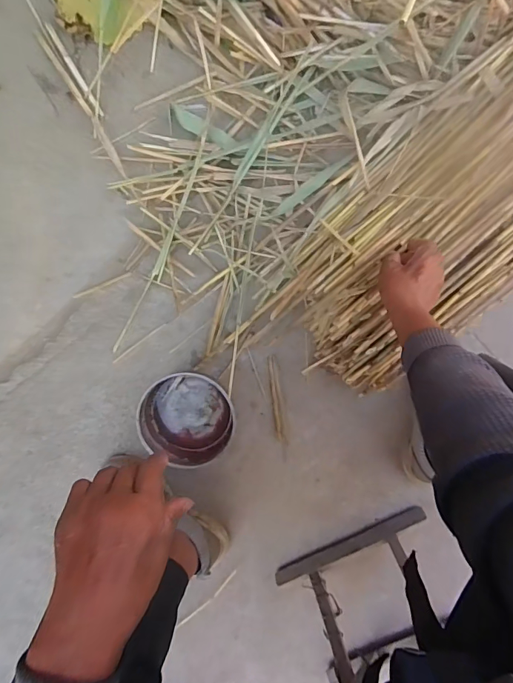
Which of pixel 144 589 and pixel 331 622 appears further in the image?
pixel 331 622

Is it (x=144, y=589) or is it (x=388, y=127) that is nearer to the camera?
(x=144, y=589)

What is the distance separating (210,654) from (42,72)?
1.088 meters

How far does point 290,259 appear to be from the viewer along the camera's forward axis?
0.669 meters

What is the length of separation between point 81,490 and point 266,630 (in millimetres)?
680

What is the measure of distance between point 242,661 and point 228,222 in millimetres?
849

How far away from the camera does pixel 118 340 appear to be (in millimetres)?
773

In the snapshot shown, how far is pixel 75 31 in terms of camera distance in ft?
2.099

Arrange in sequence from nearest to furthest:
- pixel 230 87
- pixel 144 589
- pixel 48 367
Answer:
pixel 144 589, pixel 230 87, pixel 48 367

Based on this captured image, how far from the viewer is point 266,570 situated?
2.647 ft

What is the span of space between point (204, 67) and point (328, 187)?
27.1 centimetres

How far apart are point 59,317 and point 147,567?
56.9cm

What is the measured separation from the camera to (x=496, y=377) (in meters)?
0.403

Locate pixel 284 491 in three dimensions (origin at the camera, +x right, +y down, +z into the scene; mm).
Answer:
(52, 283, 801)

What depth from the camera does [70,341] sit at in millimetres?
778

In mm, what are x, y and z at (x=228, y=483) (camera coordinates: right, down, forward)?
(-53, 269, 807)

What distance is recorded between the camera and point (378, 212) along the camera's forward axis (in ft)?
2.139

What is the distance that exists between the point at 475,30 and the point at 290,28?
0.268 metres

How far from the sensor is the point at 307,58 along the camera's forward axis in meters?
0.642

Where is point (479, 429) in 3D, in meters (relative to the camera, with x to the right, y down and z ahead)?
(0.182, 0.072, 0.348)

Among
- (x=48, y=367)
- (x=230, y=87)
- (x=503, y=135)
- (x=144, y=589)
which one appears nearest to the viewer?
(x=144, y=589)

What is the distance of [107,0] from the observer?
58.8 cm

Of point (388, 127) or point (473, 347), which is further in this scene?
point (473, 347)
